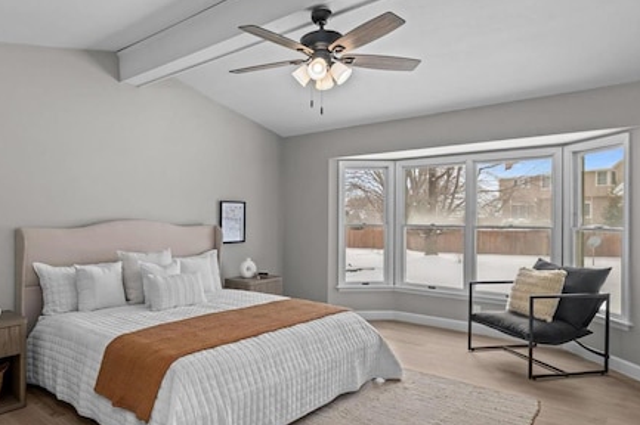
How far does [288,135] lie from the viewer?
6.09 meters

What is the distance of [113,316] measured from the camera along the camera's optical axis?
10.4 ft

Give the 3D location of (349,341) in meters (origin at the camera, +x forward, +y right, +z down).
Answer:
(3.36, 0.21, 0.96)

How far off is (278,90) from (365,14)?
1.77 m

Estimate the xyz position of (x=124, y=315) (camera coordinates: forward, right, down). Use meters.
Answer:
(3.22, -1.46, 0.76)

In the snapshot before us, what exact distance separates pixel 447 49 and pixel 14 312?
399 centimetres

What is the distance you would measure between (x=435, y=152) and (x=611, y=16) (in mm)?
2375

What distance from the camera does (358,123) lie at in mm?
5531

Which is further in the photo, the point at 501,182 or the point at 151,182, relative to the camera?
the point at 501,182

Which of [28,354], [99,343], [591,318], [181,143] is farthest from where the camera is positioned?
[181,143]

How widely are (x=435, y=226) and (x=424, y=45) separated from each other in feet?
8.59

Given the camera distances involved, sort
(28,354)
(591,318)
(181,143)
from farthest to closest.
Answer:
(181,143), (591,318), (28,354)

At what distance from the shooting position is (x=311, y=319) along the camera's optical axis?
3.27 metres

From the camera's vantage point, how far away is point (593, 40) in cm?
351

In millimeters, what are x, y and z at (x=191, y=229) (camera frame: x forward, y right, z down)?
(4749, -1391, 184)

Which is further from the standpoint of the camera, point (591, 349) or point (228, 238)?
point (228, 238)

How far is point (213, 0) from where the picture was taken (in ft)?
10.1

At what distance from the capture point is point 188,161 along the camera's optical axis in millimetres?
4871

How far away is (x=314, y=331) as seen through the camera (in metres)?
3.14

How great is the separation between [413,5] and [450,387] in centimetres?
284

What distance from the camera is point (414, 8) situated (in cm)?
319

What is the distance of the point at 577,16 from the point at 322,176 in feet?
10.5

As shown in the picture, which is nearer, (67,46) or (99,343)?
(99,343)
